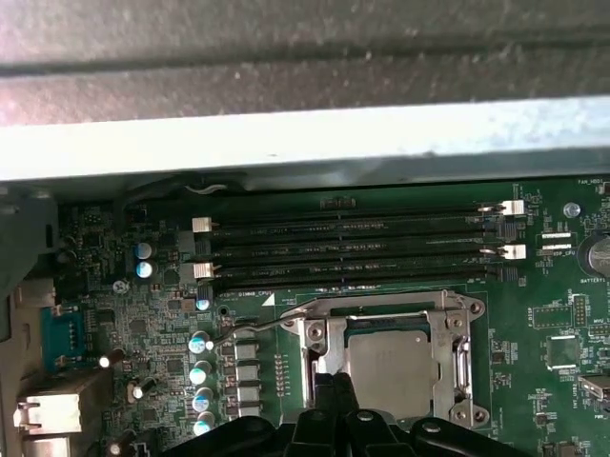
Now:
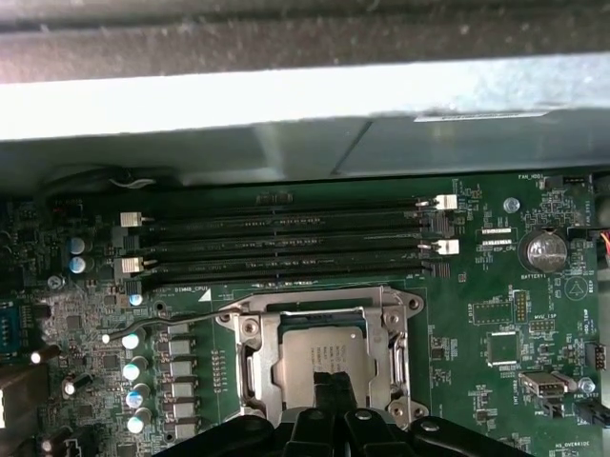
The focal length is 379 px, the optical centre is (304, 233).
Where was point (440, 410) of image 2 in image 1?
[501, 414]
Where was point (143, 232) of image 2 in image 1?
[208, 237]
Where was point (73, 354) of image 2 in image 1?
[137, 358]
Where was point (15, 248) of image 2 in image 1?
[80, 253]
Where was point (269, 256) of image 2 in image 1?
[333, 261]
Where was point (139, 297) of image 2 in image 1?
[206, 302]
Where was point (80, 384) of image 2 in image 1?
[146, 388]
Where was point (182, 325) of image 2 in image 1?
[248, 329]
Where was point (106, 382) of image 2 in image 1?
[169, 386]
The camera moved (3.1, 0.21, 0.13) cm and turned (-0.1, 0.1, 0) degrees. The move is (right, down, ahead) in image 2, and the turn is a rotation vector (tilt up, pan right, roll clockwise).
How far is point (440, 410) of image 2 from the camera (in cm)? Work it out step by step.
Match in image 1: (501, 414)
Lens distortion: small
With the camera's turn undone = (501, 414) rotated by (0.1, -0.1, 0) degrees = (500, 413)
Shift in x = 500 - 440 = 60 px
Pixels from centre = 500 - 304 = 196 px
Depth = (focal length * move right - pixels from centre * move ahead) / shift = (379 * 3.1 - 196 * 0.13) / 60 = (1174.9 - 25.48) / 60 = 1149.42 / 60 = 19.2 cm
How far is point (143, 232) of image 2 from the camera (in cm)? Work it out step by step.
Match in image 1: (208, 237)
Lens distortion: small
With the camera's turn undone = (208, 237) rotated by (0.1, -0.1, 0) degrees = (207, 236)
Shift in x = 207 - 143 = 64 px
Pixels from centre = 207 - 304 = -97 px
Depth = (focal length * move right - pixels from centre * move ahead) / shift = (379 * 3.1 - (-97) * 0.13) / 64 = (1174.9 - (-12.61)) / 64 = 1187.51 / 64 = 18.6 cm
